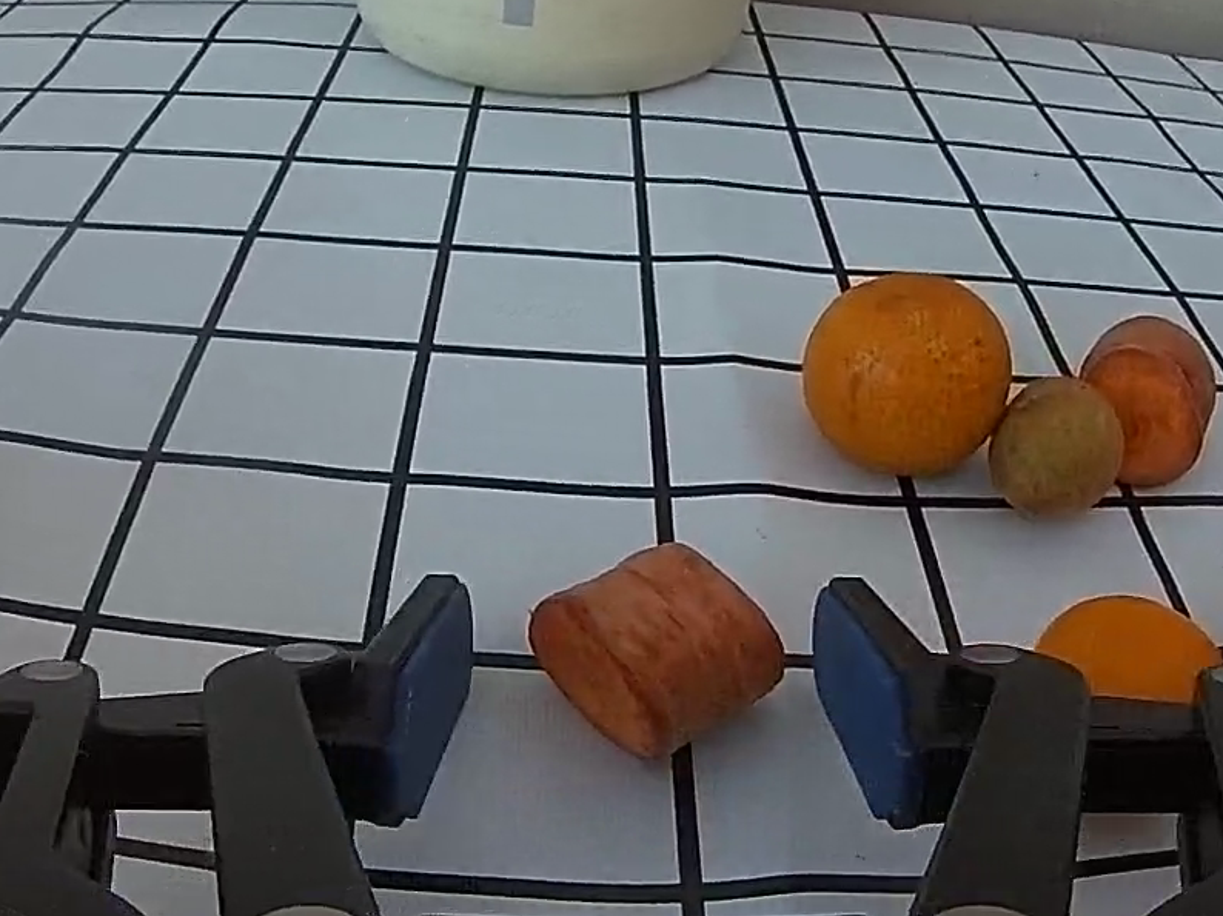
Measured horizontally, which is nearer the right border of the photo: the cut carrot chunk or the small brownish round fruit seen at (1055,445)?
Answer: The small brownish round fruit
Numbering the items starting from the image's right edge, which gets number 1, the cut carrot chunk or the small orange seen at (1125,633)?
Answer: The small orange
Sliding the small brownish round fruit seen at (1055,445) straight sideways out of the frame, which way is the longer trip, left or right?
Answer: Left
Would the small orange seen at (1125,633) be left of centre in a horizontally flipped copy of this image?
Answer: Yes
